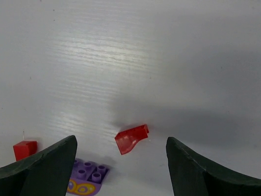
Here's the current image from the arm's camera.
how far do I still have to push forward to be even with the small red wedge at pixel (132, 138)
2.3cm.
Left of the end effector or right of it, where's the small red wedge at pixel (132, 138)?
Right.
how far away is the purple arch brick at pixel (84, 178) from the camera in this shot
19.3cm.
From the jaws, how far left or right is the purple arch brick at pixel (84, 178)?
Left 3.8cm.
